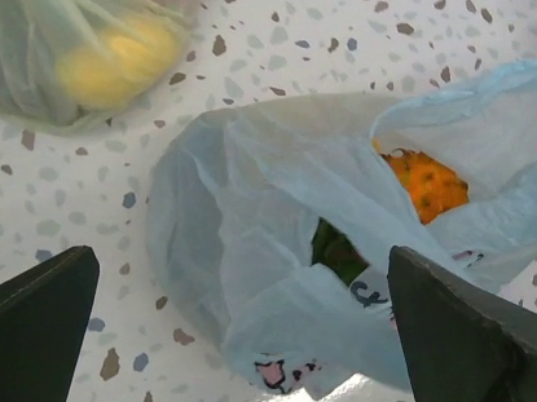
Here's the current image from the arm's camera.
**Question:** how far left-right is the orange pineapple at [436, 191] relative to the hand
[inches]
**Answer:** Probably 6 inches to the right.

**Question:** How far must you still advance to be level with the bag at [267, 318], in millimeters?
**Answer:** That'd be 13 millimeters.

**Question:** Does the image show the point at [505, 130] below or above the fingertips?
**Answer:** In the image, the point at [505, 130] is above the fingertips.

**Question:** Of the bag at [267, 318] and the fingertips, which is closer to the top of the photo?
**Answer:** The fingertips are closer to the top edge than the bag at [267, 318].

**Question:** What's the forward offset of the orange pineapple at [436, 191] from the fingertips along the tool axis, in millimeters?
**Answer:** 166 millimeters.

